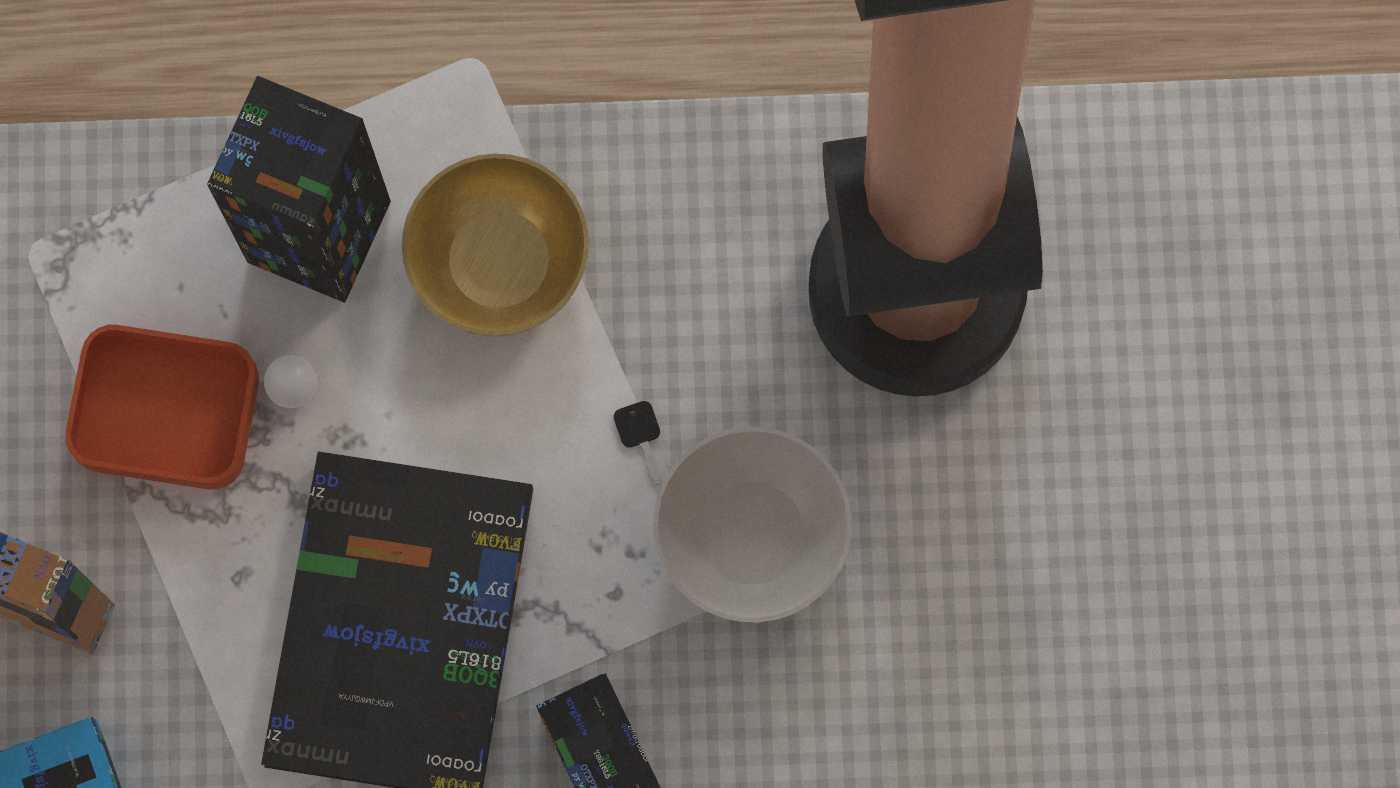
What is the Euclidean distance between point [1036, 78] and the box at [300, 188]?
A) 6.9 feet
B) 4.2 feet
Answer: B) 4.2 feet
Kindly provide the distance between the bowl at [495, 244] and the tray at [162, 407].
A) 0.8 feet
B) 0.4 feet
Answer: A) 0.8 feet
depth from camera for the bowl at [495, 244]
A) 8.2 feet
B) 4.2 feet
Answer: A) 8.2 feet
